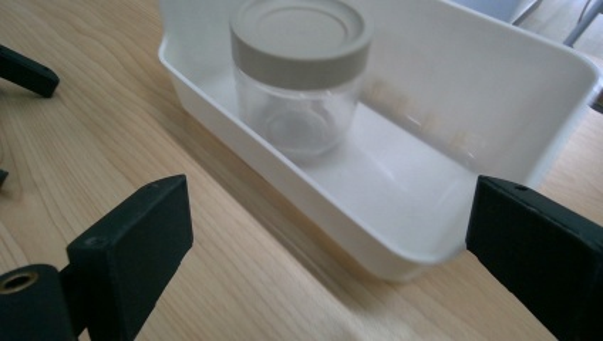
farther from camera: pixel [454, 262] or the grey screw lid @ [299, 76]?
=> Pixel [454, 262] is further.
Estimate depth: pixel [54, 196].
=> 19.6 centimeters or so.
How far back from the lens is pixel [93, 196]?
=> Pixel [93, 196] sits about 19.7 centimeters away.
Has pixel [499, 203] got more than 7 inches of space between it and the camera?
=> no
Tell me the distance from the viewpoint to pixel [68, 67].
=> Estimated at 27.7 centimeters.
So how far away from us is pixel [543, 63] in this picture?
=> Its depth is about 17.4 centimeters.
